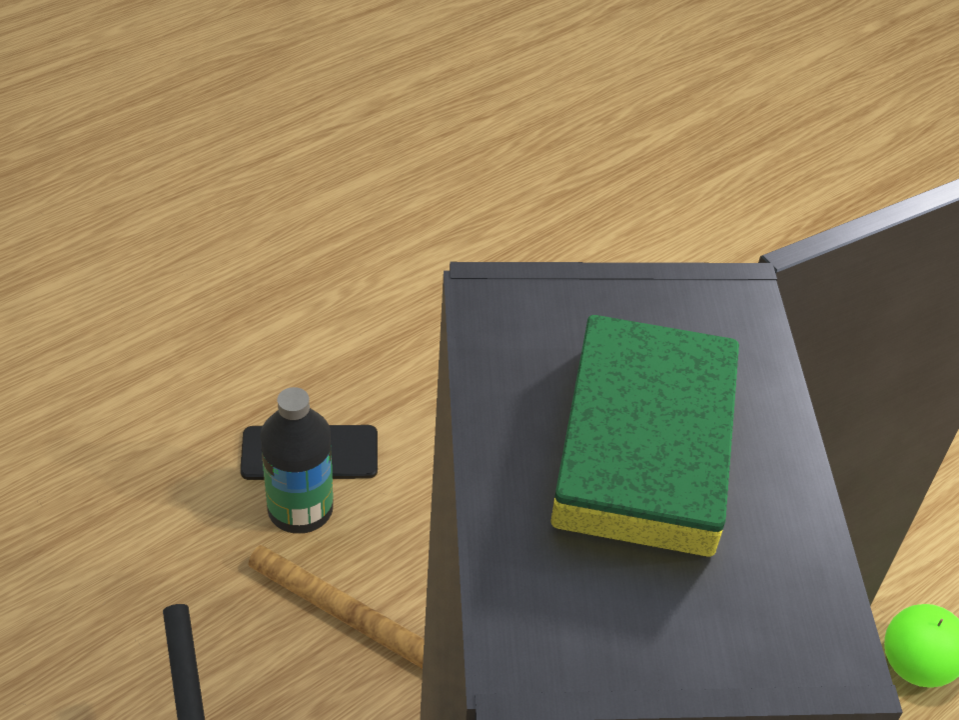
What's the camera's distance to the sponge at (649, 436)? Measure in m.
0.59 m

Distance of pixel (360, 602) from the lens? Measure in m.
1.32 m

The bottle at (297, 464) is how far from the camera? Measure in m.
1.31 m

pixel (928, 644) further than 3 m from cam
no

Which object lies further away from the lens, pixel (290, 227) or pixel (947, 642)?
pixel (290, 227)

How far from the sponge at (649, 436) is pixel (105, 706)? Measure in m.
0.83 m

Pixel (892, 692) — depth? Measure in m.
0.54 m

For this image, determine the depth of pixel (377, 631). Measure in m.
1.30 m

